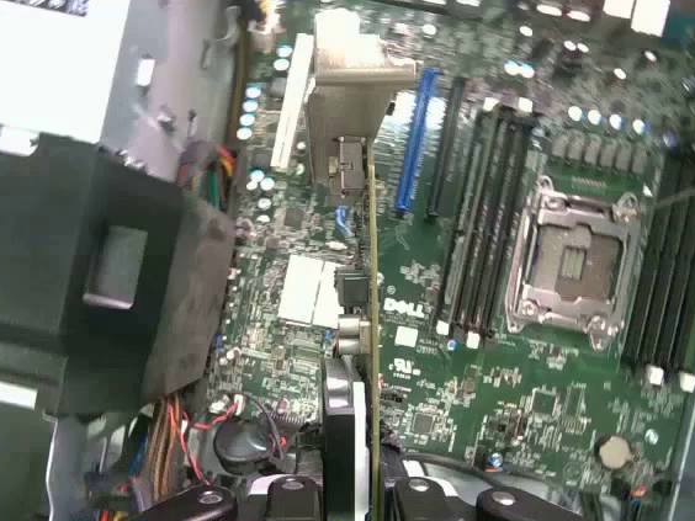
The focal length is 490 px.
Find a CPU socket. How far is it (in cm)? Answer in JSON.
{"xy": [576, 251], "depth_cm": 34.0}
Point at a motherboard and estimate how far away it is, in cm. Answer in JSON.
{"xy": [548, 285], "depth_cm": 34.1}
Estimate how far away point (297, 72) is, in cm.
34.3
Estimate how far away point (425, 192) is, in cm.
34.5
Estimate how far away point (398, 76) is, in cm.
11.7
